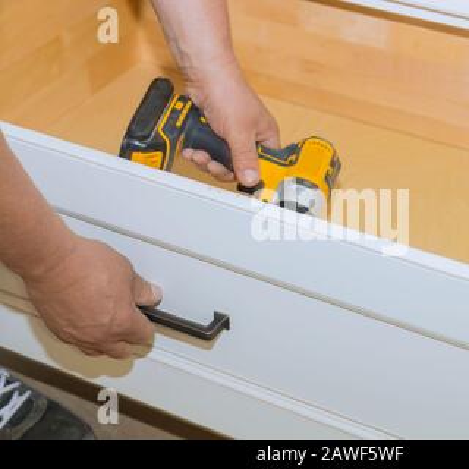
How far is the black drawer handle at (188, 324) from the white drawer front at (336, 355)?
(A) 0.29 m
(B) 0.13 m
(B)
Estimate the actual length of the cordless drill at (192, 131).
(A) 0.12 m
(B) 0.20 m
(B)
